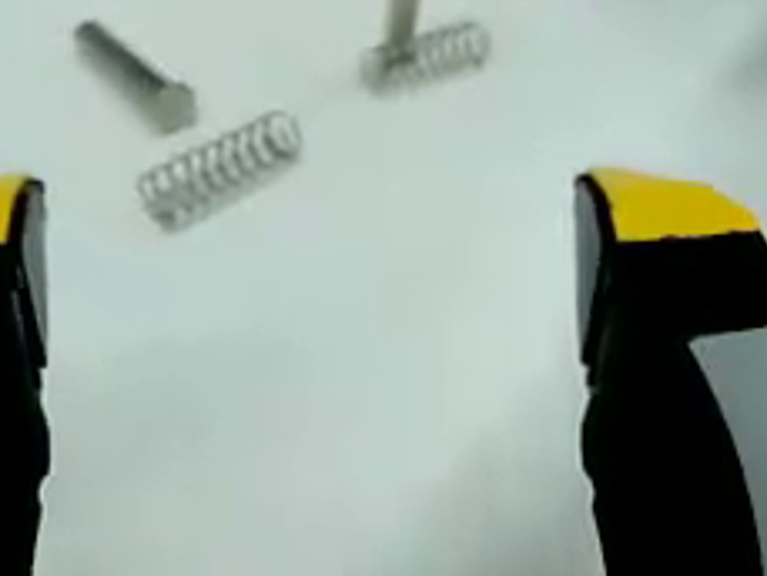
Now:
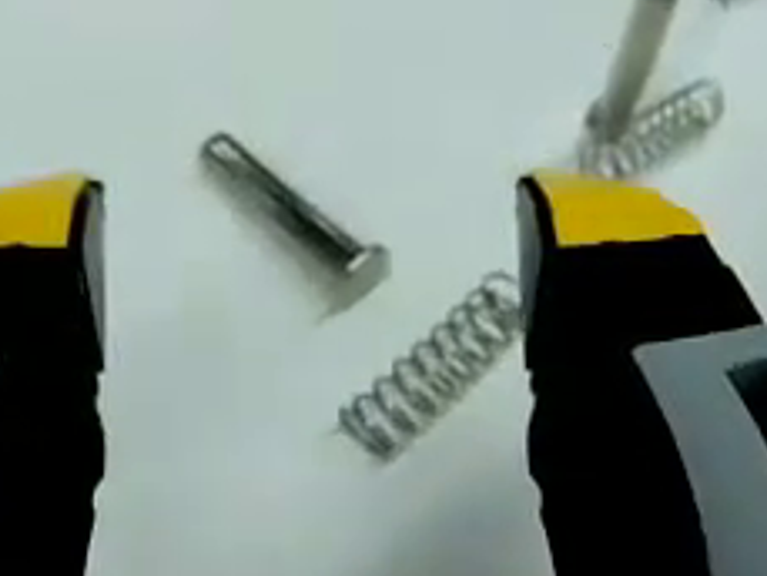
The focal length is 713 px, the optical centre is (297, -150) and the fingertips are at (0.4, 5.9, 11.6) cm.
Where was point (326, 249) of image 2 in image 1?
[149, 85]
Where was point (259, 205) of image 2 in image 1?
[110, 71]
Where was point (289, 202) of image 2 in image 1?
[128, 56]
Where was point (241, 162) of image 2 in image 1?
[101, 37]
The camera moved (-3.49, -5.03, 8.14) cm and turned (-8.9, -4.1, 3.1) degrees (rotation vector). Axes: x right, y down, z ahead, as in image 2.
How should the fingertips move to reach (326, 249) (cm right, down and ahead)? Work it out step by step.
Same point in image 1: (149, 85)
Lens distortion: too large to triangulate
Depth by eye ≈ 14.7 cm
Right of the camera ≈ 0.7 cm
Down from the camera ≈ 9.3 cm
From the fingertips = (right, down, depth) - fingertips = (0.7, 9.3, 14.7) - (0.4, 5.9, 11.6) = (0.3, 3.4, 3.1) cm
Would closing now pinch that exact spot? no
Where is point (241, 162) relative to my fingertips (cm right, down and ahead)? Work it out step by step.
Same point in image 1: (101, 37)
Lens distortion: noticeable, but triangulation still works here
Corrected for the turn = (101, 37) rotated by (8.9, 4.1, -3.1) degrees = (167, -71)
Parallax in y = -71 - 162 = -233 px
Pixels from centre = -71 - (-150) = 79 px
Depth = (focal length × move down - pixels from centre × move ahead) / parallax = (713 × (-5.03) - 79 × 8.14) / (-233) = (-3586.39 - 643.06) / (-233) = -4229.45 / (-233) = 18.2 cm
Right of the camera ≈ -1.5 cm
Down from the camera ≈ 8.6 cm
From the fingertips = (right, down, depth) - fingertips = (-1.5, 8.6, 18.2) - (0.4, 5.9, 11.6) = (-1.9, 2.7, 6.6) cm
Would closing now pinch that exact spot? no
